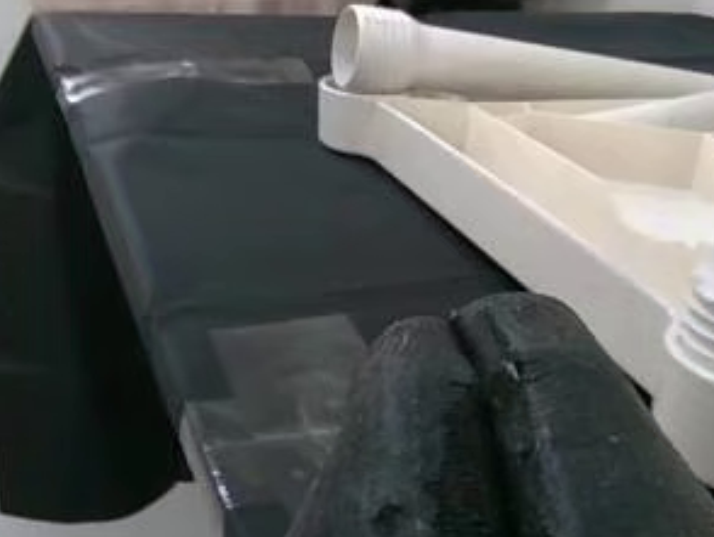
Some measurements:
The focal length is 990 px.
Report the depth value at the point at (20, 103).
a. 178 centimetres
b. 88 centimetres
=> b
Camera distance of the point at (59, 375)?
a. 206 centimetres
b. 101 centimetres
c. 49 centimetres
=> b
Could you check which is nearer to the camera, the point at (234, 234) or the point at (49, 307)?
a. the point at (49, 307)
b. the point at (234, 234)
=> b
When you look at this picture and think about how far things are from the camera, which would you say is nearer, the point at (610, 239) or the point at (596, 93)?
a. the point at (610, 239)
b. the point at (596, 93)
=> a
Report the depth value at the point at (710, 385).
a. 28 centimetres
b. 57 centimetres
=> a
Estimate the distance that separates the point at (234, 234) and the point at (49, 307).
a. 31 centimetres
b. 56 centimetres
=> b
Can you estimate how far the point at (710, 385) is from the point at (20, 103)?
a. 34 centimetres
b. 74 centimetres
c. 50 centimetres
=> b
